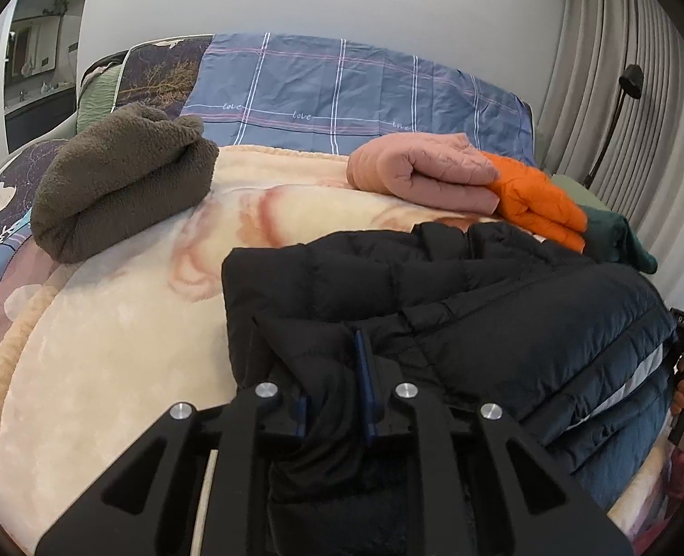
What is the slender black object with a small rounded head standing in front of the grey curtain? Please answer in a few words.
A black lamp
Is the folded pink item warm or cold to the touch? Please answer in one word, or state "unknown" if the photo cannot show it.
Unknown
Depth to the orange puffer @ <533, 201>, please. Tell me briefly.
Maybe 0.389 meters.
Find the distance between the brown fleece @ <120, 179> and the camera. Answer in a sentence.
I'd say 0.211 meters.
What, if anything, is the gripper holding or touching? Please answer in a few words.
A black puffer jacket
